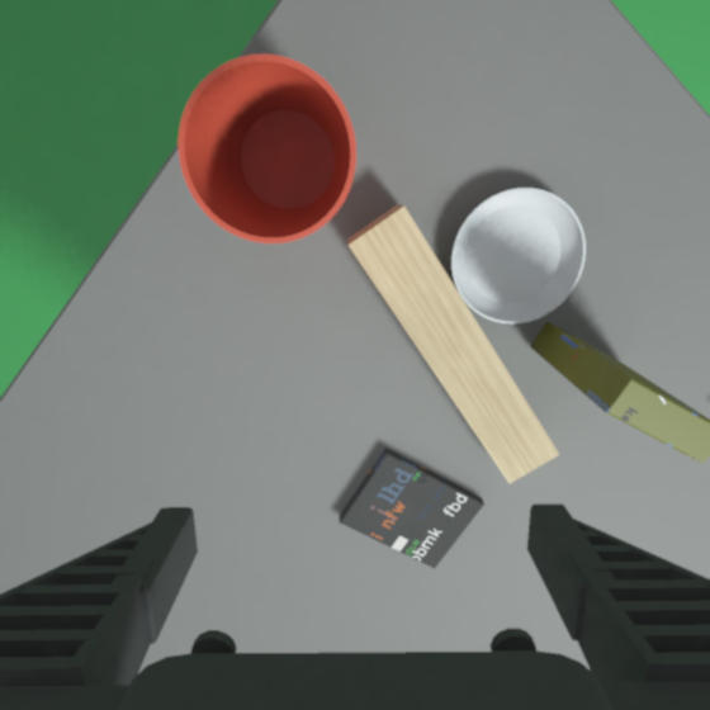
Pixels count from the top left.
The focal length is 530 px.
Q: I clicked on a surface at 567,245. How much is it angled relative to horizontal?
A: 42 degrees.
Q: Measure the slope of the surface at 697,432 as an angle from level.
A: 0 degrees.
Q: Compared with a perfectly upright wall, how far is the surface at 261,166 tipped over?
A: 90 degrees.
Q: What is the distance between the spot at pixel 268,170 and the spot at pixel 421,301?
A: 4.0 in.
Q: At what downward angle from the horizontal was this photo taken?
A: 71 degrees.
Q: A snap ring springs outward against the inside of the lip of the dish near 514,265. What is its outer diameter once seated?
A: 2.7 in.
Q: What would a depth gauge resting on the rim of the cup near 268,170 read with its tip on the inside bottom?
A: 3.3 in.
